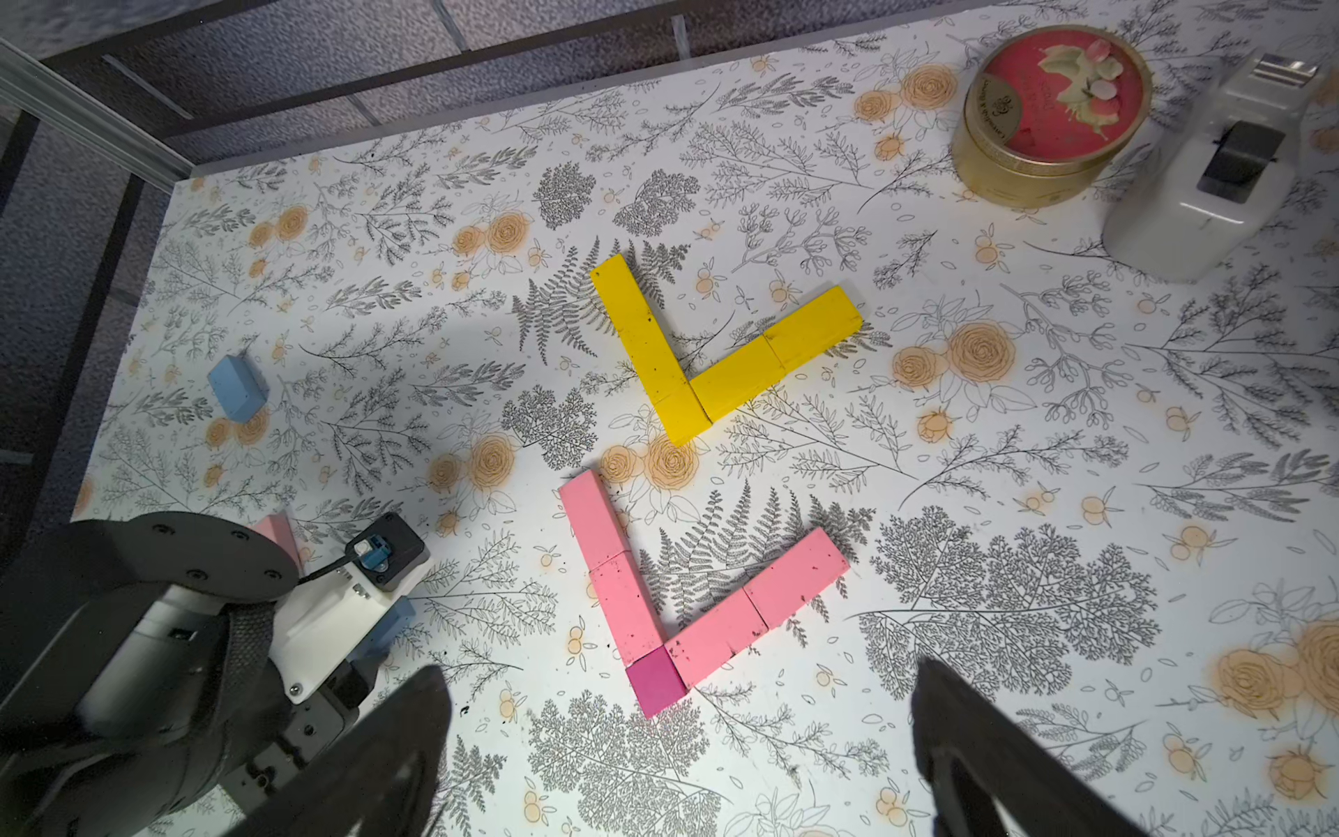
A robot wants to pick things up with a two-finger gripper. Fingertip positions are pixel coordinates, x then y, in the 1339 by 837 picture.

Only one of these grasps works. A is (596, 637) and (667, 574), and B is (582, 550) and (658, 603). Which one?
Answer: A

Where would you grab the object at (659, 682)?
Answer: [[689, 611], [727, 677]]

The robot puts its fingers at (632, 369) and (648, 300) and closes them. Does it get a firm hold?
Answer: No

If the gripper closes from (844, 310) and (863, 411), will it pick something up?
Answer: No

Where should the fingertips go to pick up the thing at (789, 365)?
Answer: [[607, 345], [673, 322]]

